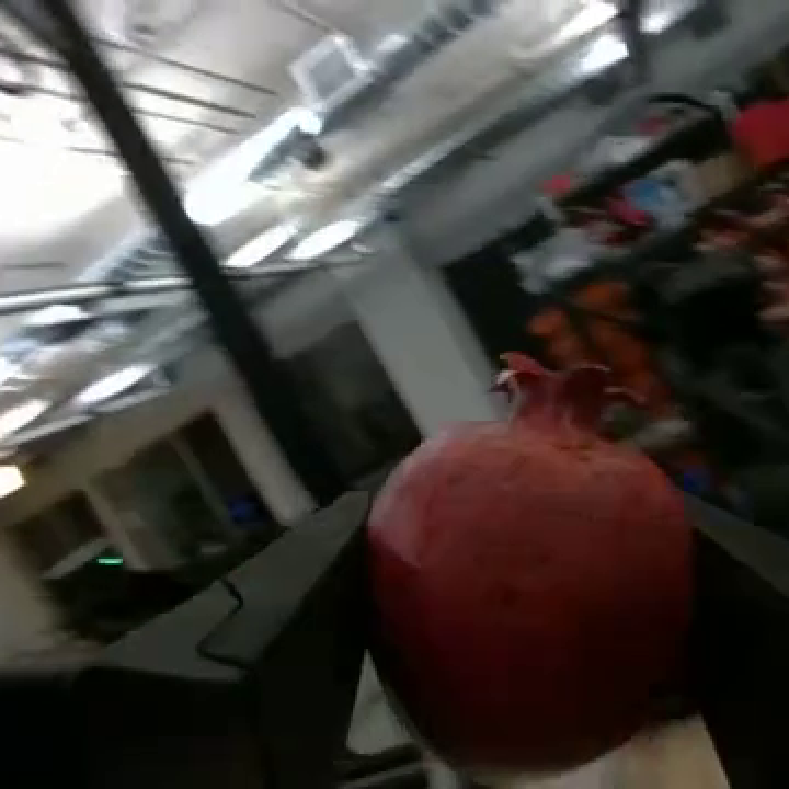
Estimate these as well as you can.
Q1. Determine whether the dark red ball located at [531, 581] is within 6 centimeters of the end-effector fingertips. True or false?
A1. True.

